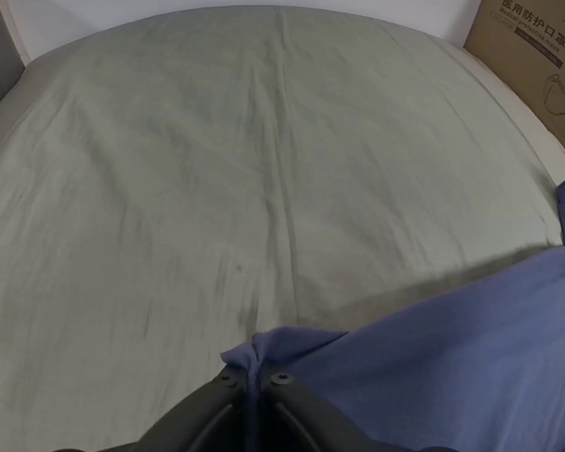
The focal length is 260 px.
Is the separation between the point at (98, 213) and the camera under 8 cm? No
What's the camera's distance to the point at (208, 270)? About 16.3 cm
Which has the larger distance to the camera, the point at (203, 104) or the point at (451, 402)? The point at (203, 104)
